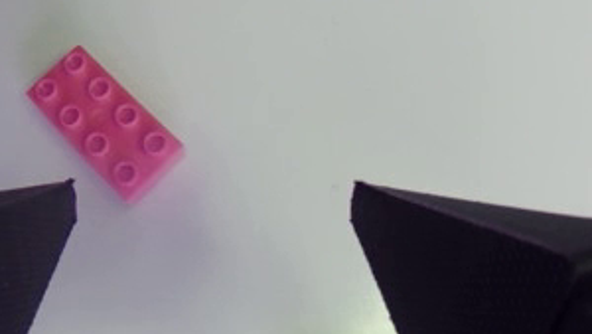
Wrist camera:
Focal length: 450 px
<question>Looking at this photo, is the spot at (119, 212) or the spot at (443, 236) farther from where the picture was taken?</question>
<answer>Of the spot at (119, 212) and the spot at (443, 236), the one sitting further away is the spot at (119, 212).</answer>
<question>Looking at this photo, is the red brick at (103, 121) or the spot at (523, 261) farther from where the picture was taken?</question>
<answer>Of the red brick at (103, 121) and the spot at (523, 261), the one sitting further away is the red brick at (103, 121).</answer>
<question>Camera distance of the spot at (251, 93)?</question>
<answer>The depth of the spot at (251, 93) is 0.195 m.</answer>
<question>Determine the distance from the red brick at (103, 121) to the spot at (129, 206).</question>
<answer>A straight line from the red brick at (103, 121) to the spot at (129, 206) would be 0.038 m long.</answer>
<question>Could you tell me how far apart the spot at (154, 60) and the spot at (101, 277) really are?</question>
<answer>The vector from the spot at (154, 60) to the spot at (101, 277) has a length of 0.098 m.</answer>
<question>So how far away from us is the spot at (129, 206) in this picture?</question>
<answer>Seen from the camera, the spot at (129, 206) lies at a depth of 0.175 m.</answer>
<question>Compute the norm of the vector from the spot at (251, 93) to the spot at (523, 261).</question>
<answer>distance from the spot at (251, 93) to the spot at (523, 261) is roughly 0.153 m</answer>
<question>Please determine how far apart the spot at (443, 236) and the spot at (119, 212) are.</question>
<answer>Measured point to point, the spot at (443, 236) and the spot at (119, 212) are 0.137 m apart.</answer>
